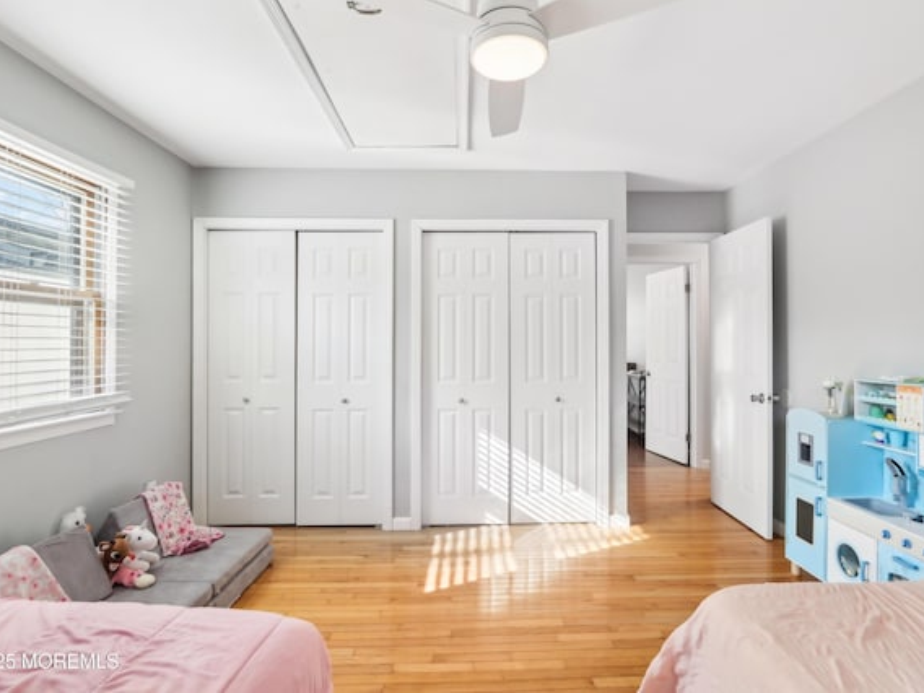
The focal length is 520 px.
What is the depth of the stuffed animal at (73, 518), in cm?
236.5
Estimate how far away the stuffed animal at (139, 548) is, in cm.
246.5
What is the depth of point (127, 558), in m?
2.357
